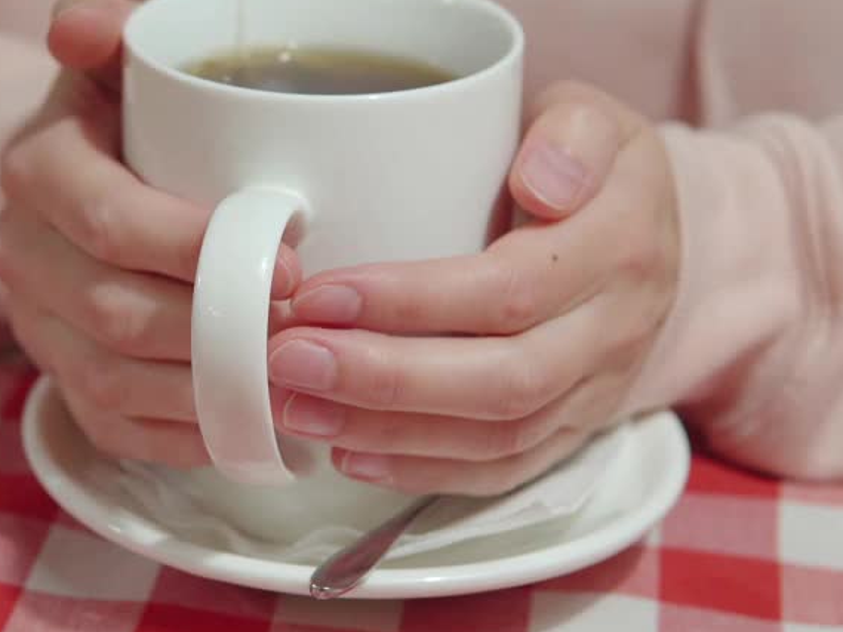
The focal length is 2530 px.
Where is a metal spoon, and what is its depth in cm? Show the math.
Pixel: (365, 552)
Opposite edges: (311, 595), (436, 495)
Apparent size = sqrt((436 - 311)**2 + (595 - 495)**2) = 160 px
Real size ~ 3.6 cm
Depth = focal length * real size / apparent size = 2530 * 3.6 / 160 = 56.9 cm
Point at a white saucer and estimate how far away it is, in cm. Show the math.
Pixel: (402, 576)
Opposite edges: (43, 484), (652, 524)
Apparent size = sqrt((652 - 43)**2 + (524 - 484)**2) = 610 px
Real size ~ 14.3 cm
Depth = focal length * real size / apparent size = 2530 * 14.3 / 610 = 59.3 cm
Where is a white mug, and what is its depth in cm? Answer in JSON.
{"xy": [311, 185], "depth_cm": 54.9}
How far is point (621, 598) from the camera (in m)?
0.599
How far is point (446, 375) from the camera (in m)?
0.561
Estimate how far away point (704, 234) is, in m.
0.648
